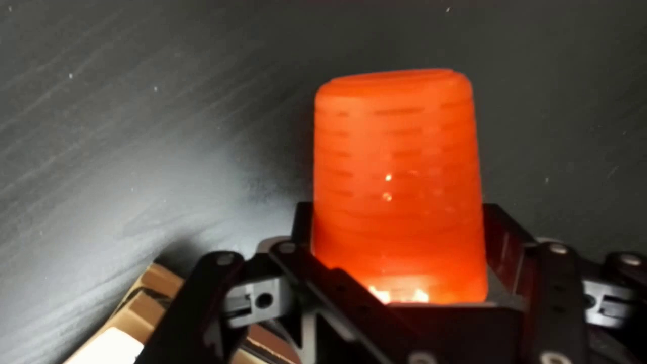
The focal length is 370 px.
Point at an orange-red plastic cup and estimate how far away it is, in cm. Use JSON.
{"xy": [398, 233], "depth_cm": 12.4}
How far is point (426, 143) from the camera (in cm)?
12.2
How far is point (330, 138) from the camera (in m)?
0.131
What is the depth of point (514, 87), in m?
0.203
